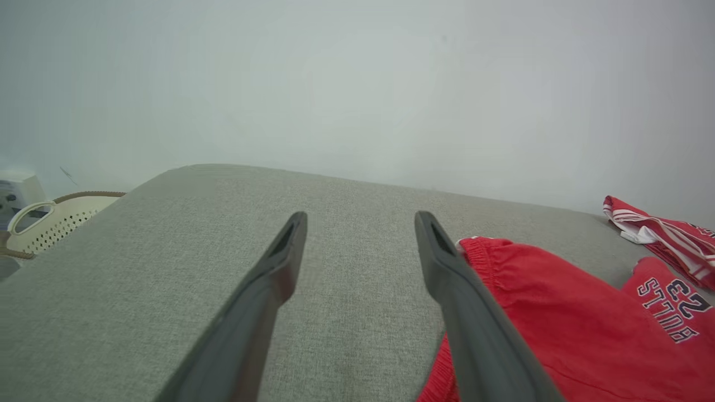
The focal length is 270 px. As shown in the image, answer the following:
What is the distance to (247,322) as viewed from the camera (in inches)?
2.54

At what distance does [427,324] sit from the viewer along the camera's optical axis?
0.705 ft

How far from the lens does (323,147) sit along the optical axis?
0.569m

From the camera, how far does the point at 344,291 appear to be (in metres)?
0.232

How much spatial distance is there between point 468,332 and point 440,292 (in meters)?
0.018

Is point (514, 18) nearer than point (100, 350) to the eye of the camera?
No

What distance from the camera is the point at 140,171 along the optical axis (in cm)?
61.0

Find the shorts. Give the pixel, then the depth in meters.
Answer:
(558, 313), 0.209 meters

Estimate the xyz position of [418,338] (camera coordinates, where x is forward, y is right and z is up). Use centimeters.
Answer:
(20.5, 4.8, -11.2)

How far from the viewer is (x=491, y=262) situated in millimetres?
227

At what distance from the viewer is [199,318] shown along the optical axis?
199mm

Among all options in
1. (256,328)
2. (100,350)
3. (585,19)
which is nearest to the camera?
(256,328)

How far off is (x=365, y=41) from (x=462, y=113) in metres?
0.229

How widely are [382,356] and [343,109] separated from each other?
44.5 cm

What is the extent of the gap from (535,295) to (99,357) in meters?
0.322

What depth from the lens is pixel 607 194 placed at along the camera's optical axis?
23.44 inches

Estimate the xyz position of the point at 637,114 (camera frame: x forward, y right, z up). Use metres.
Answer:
(0.517, 0.570, 0.157)

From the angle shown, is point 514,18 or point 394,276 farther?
point 514,18
